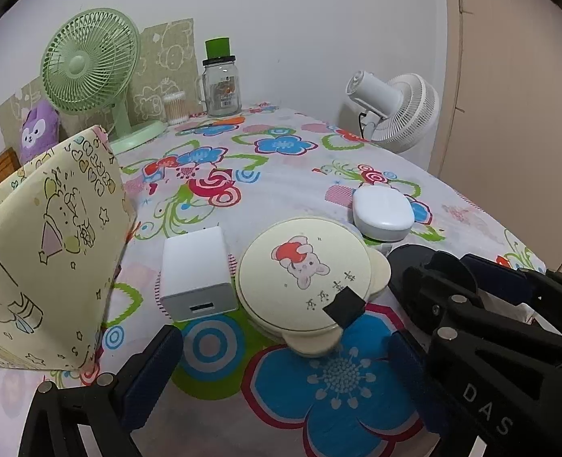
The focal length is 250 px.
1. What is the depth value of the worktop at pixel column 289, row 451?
69 mm
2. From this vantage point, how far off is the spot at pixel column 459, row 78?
733 mm
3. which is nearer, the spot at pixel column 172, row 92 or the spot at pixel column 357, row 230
the spot at pixel column 357, row 230
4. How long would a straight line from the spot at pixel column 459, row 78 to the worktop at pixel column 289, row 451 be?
1286 mm
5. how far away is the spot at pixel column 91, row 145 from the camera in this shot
132 mm
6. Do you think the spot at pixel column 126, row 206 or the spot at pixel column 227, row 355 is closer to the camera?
the spot at pixel column 227, row 355
